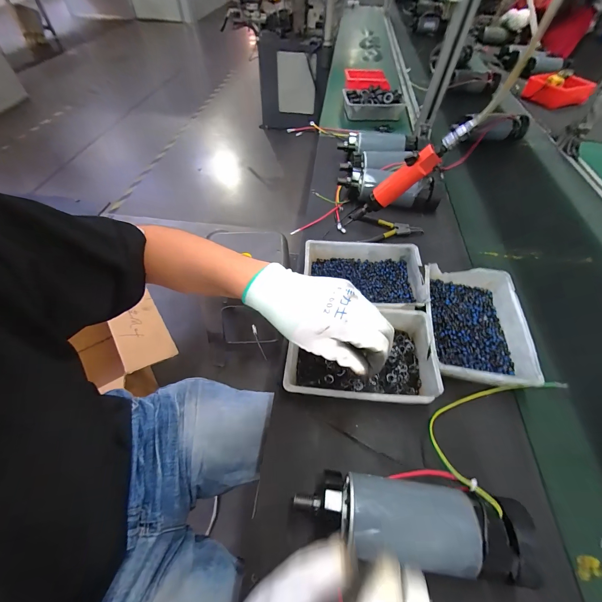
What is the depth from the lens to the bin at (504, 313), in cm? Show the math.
Opposite edges: (486, 268), (486, 384)
Actual span across the line of sight ≈ 18.5 cm
Span in the image = 384 - 268 = 116 px
Focal length ≈ 280 px
Distance = focal length * actual span / span in the image = 280 * 18.5 / 116 = 44.7 cm
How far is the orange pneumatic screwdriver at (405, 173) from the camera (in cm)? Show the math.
Opposite edges: (347, 215), (485, 133)
Actual span across the line of sight ≈ 30.9 cm
Span in the image = sqrt((485 - 347)^2 + (215 - 133)^2) = 161 px
Distance = focal length * actual span / span in the image = 280 * 30.9 / 161 = 53.7 cm
